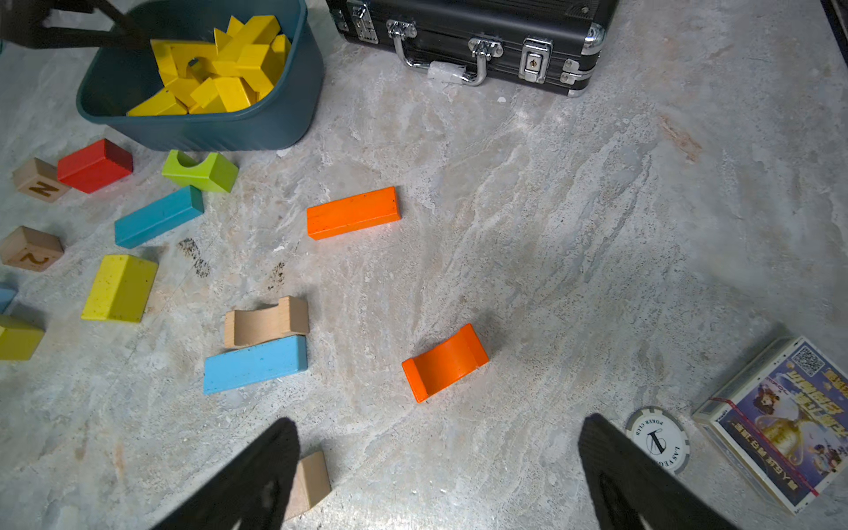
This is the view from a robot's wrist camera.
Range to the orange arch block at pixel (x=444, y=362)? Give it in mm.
The orange arch block at pixel (x=444, y=362) lies at roughly 240 mm from the camera.

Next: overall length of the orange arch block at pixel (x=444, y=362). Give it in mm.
Measured along its longest side, the orange arch block at pixel (x=444, y=362) is about 59 mm.

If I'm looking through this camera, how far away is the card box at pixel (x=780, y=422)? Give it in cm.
From where the picture was taken, the card box at pixel (x=780, y=422) is about 19.8 cm away.

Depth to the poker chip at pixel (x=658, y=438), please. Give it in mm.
The z-distance from the camera to the poker chip at pixel (x=658, y=438) is 214 mm.

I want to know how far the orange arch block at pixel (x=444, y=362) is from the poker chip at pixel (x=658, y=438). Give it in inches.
Measured in 3D, the distance from the orange arch block at pixel (x=444, y=362) to the poker chip at pixel (x=658, y=438) is 6.3 in.

